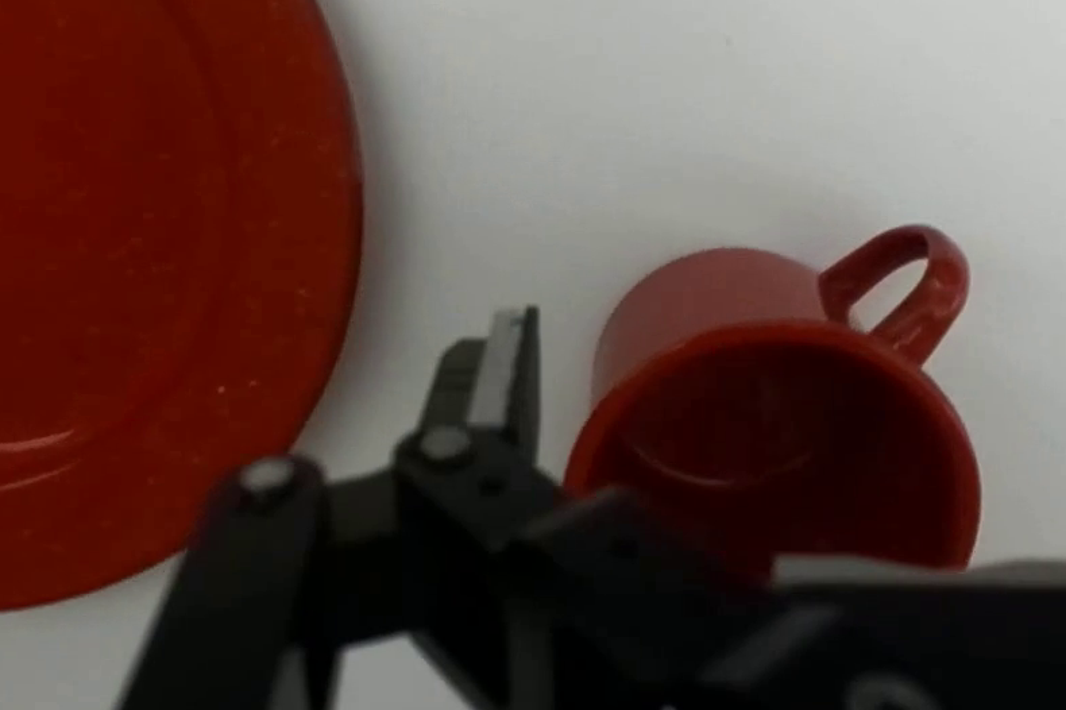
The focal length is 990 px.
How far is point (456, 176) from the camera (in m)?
0.281
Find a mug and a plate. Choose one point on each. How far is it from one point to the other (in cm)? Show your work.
Mug: pixel (773, 412), depth ≈ 29.9 cm
Plate: pixel (78, 155), depth ≈ 27.6 cm
Gap across the image ≈ 21.1 cm
Depth gap = 29.9 - 27.6 = 2.3 cm
Total distance = √(gap across the image² + depth gap²) = √(21.1² + 2.3²) = 21.2 cm
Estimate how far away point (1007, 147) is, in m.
0.281
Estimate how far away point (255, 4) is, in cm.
25.0
